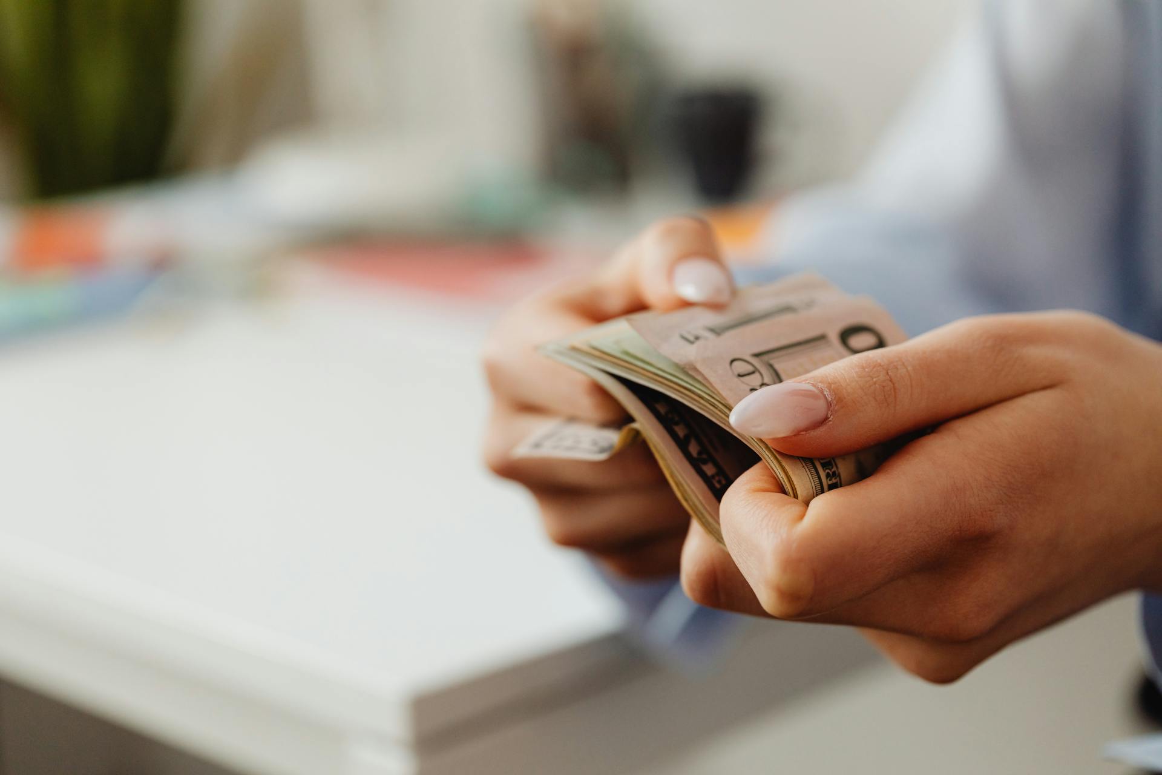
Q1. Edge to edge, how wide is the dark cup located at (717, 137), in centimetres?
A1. Around 6.4 centimetres

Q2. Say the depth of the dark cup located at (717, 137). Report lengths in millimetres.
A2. Around 1345 millimetres

